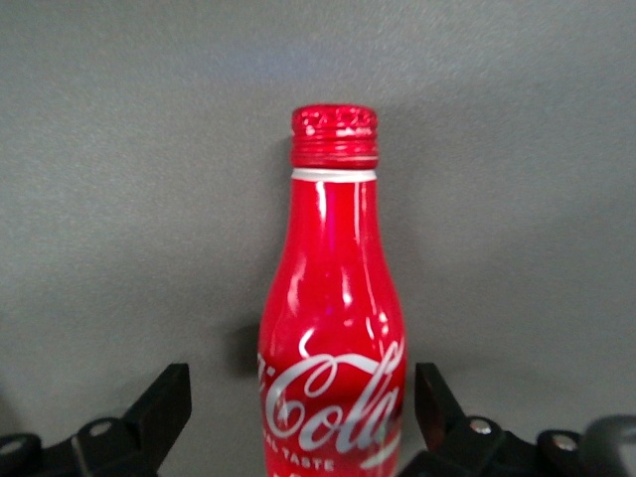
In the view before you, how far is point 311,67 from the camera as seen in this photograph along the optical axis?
0.464 ft

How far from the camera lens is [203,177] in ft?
0.486

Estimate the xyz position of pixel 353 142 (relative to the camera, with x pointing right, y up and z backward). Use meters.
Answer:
(0.009, 0.028, -0.110)

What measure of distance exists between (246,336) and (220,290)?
0.075 ft

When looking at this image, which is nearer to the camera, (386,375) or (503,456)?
(503,456)

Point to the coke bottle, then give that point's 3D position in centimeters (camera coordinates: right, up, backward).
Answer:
(332, 328), at (0.3, -2.5, -10.7)

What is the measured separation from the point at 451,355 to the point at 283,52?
141 mm

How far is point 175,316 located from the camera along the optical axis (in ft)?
0.522

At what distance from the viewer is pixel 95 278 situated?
0.155 m

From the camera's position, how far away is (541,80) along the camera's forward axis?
0.145 m

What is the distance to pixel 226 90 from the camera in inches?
5.60

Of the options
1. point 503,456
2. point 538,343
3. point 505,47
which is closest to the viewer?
point 503,456

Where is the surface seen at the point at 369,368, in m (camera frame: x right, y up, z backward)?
(0.013, -0.036, -0.107)

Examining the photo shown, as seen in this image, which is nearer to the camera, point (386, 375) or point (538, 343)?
point (386, 375)

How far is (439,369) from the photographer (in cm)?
16.8

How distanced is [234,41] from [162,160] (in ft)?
0.170

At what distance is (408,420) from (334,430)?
7.5cm

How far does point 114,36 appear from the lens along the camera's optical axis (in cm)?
13.7
